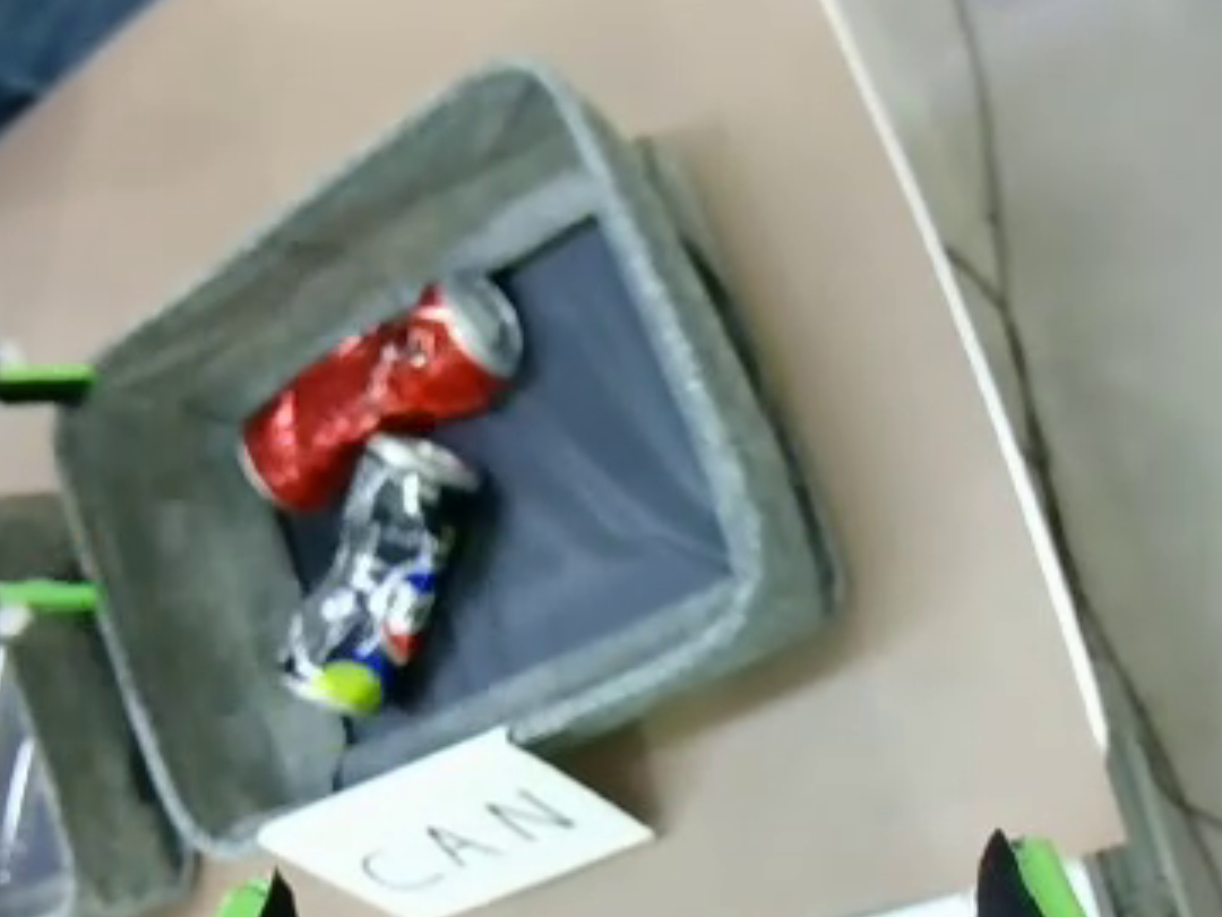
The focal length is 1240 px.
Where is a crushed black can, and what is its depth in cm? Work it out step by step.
Position in the image: (378, 572)
Edges: (323, 709), (434, 446)
Apparent size = sqrt((434 - 323)**2 + (709 - 446)**2) = 285 px
Physical size ~ 11.8 cm
Distance from the camera = focal length * physical size / apparent size = 1240 * 11.8 / 285 = 51.3 cm
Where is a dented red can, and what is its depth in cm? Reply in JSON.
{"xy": [378, 385], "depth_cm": 50.9}
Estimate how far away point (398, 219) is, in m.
0.49
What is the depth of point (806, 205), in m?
0.47
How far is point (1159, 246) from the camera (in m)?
1.13
